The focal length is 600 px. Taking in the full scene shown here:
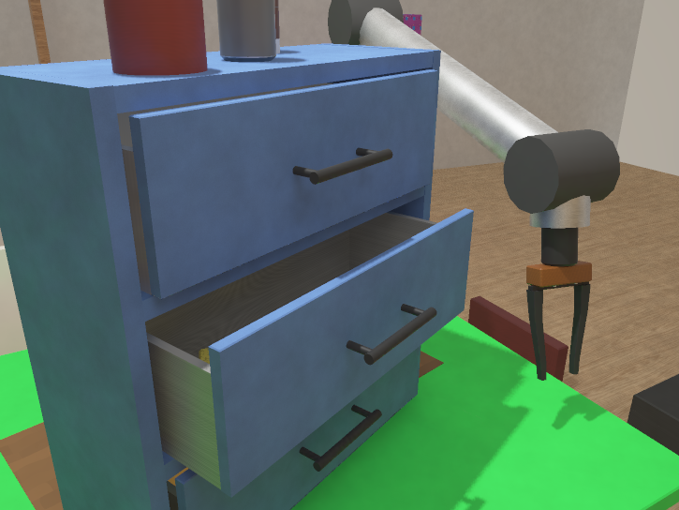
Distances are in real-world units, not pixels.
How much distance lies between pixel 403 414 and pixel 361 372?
0.955 feet

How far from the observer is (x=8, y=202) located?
50.5cm

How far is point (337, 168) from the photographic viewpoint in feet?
1.761

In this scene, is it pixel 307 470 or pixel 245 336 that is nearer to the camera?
pixel 245 336

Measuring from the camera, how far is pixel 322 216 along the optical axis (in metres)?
0.593

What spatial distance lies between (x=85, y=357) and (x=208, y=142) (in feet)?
0.692

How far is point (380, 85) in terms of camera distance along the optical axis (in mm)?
618

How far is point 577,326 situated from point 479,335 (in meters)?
0.277

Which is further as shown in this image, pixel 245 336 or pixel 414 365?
pixel 414 365

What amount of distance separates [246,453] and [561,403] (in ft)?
1.885

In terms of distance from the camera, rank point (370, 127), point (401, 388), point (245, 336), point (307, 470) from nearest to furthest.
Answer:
point (245, 336) < point (370, 127) < point (307, 470) < point (401, 388)

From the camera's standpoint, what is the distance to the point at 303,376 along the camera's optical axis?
0.523 m

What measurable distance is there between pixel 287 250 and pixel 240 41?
19.6 centimetres

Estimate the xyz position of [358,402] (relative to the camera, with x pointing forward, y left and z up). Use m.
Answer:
(0.742, -0.023, -0.181)

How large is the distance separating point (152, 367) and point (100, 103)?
0.220 metres

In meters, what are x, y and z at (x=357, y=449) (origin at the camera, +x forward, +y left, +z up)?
(0.796, -0.023, -0.256)

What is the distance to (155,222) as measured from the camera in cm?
43.6

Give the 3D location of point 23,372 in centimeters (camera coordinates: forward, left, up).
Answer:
(95.6, 49.8, -18.6)

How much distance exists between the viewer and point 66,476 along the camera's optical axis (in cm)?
61.9

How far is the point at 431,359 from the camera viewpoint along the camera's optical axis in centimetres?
99.7

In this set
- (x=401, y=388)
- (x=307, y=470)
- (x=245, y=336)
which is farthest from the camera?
(x=401, y=388)

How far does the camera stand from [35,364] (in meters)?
0.579
